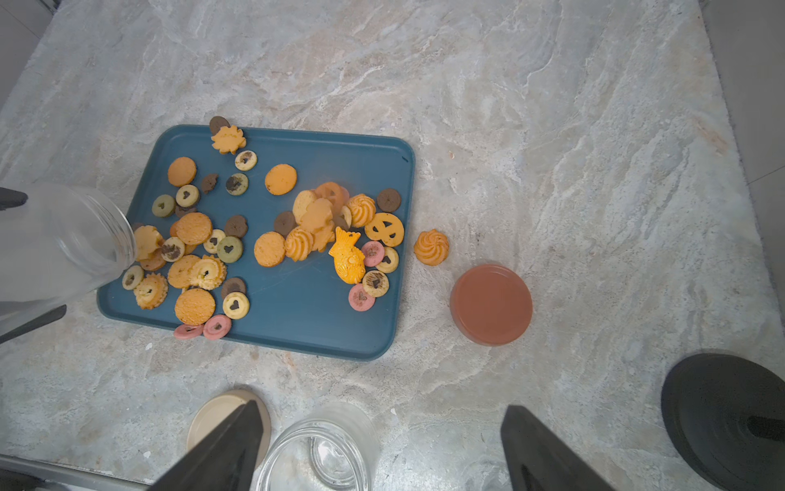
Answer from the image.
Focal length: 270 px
Relative to the photo, should the brown cookie @ [218, 124] be pushed down or up so it arrives at the reddish-brown lid @ [491, 303]? Answer: down
The brown cookie @ [218, 124] stays where it is. Does the yellow fish-shaped cookie @ [347, 262] need to move up or down in the image to get there? Answer: up
In the wrist camera image, does the reddish-brown lid @ [491, 303] need to be moved right or left to be at the brown cookie @ [218, 124]? Answer: left
For a robot that picked up the yellow fish-shaped cookie @ [347, 262], which way would it carry it to reach the brown cookie @ [218, 124], left or right in the frame? Answer: left
If the gripper travels 0.1 m the way it's pointing, do its fingertips pass the point level with the yellow fish-shaped cookie @ [347, 262]? Return a boolean. Answer: false
Would the gripper fingertips overshoot the brown cookie @ [218, 124] given a forward move of 0.2 m? Return a boolean. Answer: false
